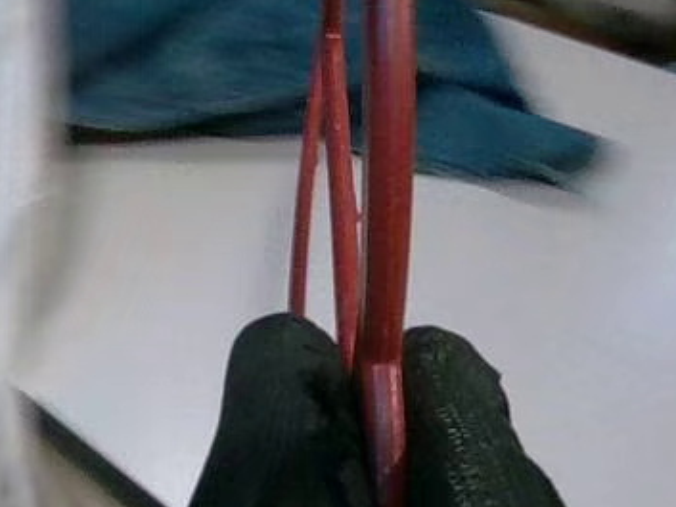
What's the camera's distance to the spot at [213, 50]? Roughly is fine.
Somewhere near 44 centimetres.
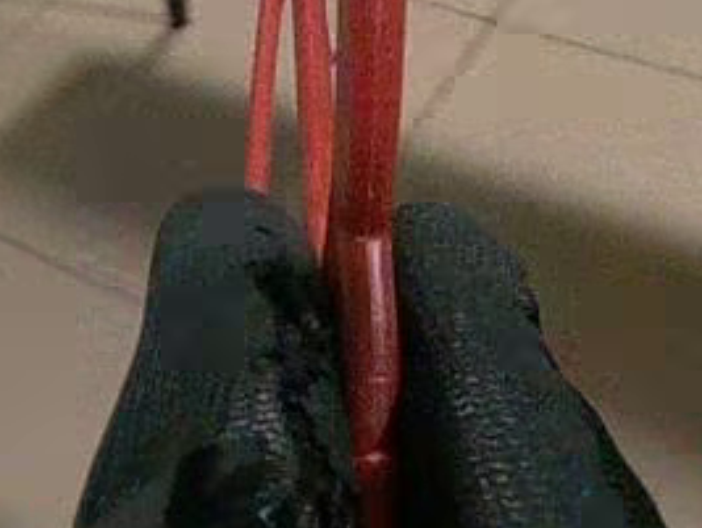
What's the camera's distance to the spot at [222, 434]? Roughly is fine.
Somewhere near 6 centimetres.
